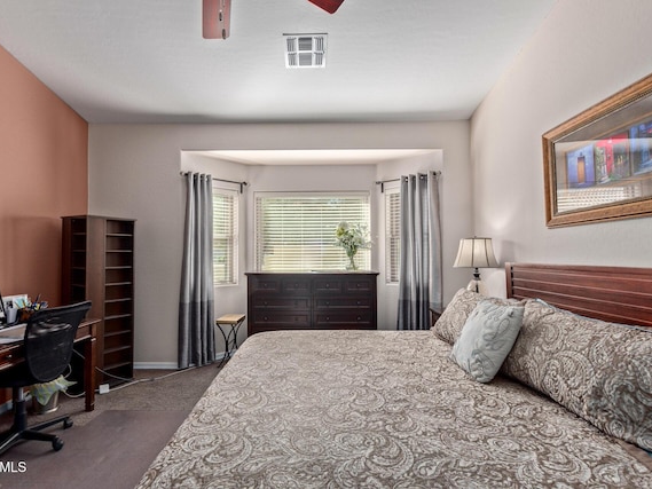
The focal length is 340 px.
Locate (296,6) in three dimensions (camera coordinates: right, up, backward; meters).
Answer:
(-0.20, 1.58, -2.25)

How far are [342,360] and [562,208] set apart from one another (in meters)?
1.75

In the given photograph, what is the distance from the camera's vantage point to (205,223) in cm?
405

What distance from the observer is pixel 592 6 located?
2.03 metres

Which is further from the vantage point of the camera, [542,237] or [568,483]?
[542,237]

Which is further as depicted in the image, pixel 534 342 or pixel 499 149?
pixel 499 149

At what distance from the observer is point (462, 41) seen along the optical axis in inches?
105

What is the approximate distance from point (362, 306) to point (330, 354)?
1907mm

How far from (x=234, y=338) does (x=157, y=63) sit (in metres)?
3.11

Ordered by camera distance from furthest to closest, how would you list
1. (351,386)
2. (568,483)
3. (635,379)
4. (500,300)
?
(500,300) → (351,386) → (635,379) → (568,483)

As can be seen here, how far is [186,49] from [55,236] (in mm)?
2292

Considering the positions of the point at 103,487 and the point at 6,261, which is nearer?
the point at 103,487

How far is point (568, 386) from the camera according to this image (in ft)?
4.57

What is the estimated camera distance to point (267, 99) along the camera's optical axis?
347cm

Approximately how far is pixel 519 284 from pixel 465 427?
184 cm

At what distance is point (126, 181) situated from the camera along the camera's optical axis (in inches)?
154

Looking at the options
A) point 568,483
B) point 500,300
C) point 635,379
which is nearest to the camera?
point 568,483

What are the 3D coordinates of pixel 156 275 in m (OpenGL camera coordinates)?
(-2.00, -0.36, -3.93)

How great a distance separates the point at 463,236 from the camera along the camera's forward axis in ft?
13.2

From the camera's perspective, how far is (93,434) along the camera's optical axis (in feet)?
7.90

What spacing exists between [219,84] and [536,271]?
3100 mm

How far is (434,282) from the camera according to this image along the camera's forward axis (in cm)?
393

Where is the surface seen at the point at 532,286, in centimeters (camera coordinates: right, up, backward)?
(151, -31, -257)
